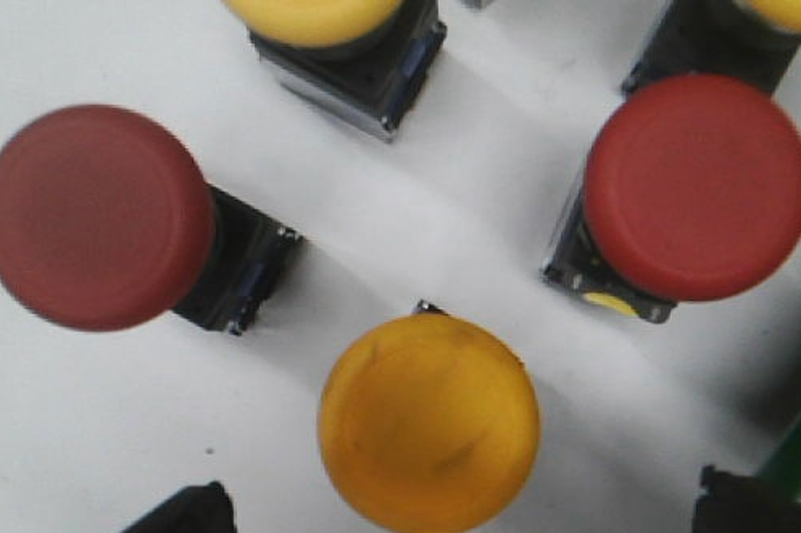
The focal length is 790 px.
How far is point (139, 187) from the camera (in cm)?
13.1
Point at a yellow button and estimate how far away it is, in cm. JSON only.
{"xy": [431, 414], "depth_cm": 13.2}
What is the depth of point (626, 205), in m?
0.132
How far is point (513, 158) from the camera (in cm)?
20.6
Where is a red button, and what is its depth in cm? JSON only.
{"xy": [97, 205], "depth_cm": 13.1}
